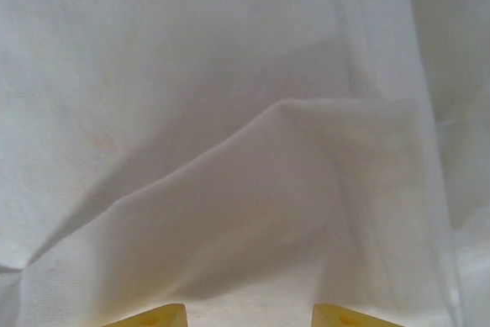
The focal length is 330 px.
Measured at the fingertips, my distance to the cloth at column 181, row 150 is 5.3 cm.
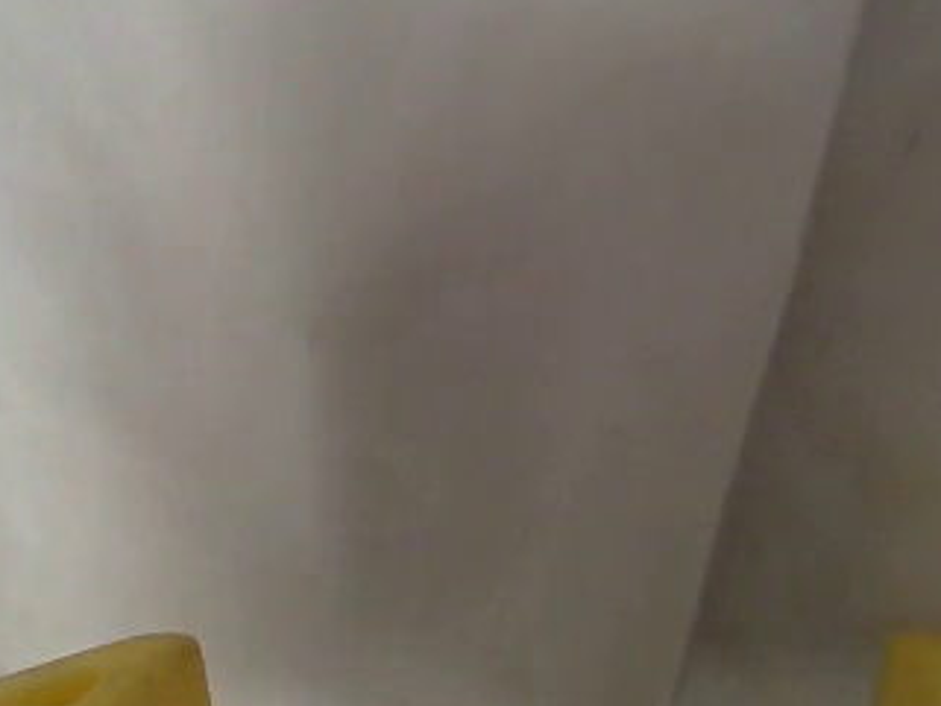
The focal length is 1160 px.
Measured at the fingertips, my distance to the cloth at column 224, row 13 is 6.4 cm.
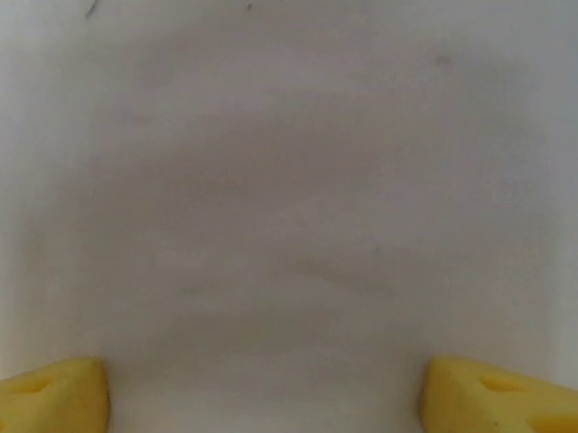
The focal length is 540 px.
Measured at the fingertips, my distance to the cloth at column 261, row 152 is 4.1 cm.
